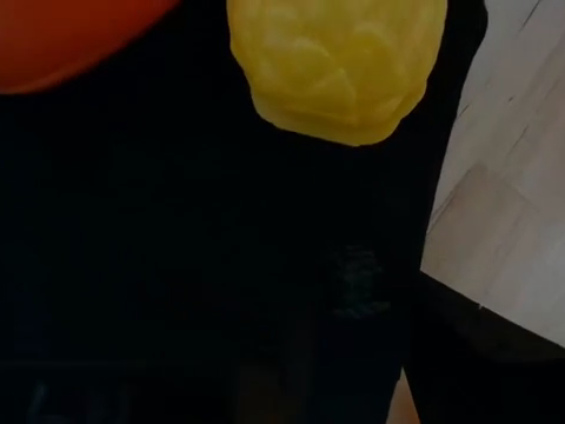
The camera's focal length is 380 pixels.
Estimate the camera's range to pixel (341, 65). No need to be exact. 3 in
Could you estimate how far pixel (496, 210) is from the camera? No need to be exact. 5 in
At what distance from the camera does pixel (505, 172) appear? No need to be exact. 5 in
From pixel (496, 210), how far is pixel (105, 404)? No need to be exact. 5 in
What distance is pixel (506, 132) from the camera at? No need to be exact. 5 in
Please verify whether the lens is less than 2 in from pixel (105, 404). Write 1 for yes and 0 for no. 1
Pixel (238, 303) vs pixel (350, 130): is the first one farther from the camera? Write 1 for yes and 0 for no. 1
